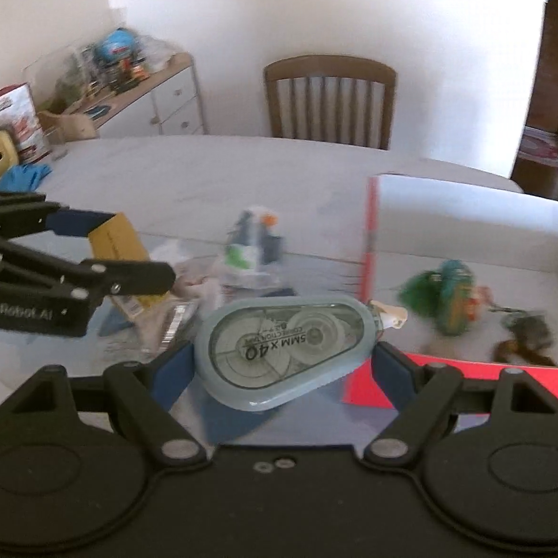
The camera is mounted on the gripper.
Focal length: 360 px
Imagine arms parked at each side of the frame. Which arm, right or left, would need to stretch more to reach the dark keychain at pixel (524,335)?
Left.
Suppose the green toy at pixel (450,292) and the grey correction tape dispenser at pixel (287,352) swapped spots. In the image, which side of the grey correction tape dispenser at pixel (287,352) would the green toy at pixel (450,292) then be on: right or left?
Left.
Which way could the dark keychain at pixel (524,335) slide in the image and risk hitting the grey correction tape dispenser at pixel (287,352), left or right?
Left.
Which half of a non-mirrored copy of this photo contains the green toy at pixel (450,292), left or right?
Right.
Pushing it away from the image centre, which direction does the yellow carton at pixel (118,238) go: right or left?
Left.
